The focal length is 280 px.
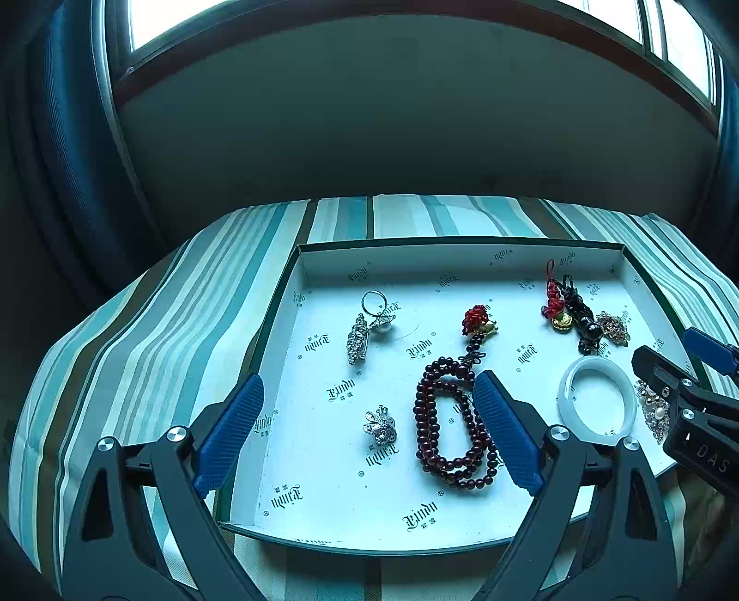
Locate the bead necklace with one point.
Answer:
(450, 423)

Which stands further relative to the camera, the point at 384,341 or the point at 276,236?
the point at 276,236

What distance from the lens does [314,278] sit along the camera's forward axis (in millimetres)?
245

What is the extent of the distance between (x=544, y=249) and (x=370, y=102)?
464mm

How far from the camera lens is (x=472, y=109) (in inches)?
18.48

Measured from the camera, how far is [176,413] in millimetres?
164

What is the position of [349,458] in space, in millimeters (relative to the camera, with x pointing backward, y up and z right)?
(-141, -87, -11)

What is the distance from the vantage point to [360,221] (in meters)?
0.348

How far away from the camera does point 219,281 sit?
295mm

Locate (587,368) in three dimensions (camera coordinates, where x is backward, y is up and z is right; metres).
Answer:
(-0.156, -0.048, 0.155)

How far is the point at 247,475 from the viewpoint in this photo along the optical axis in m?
0.121

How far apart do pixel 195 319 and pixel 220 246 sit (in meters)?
0.144

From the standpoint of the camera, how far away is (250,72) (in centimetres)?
40.9

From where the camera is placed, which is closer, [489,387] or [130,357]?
[489,387]

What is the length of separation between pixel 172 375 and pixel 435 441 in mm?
204

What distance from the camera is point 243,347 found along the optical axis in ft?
0.683

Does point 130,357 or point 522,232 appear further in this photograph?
point 522,232

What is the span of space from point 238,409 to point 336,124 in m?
0.585
